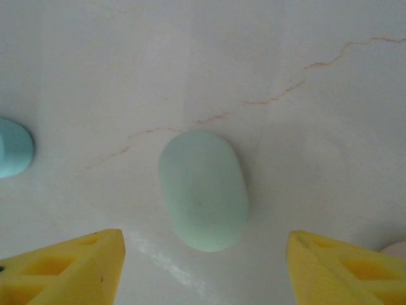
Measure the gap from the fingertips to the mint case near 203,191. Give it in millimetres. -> 28 mm
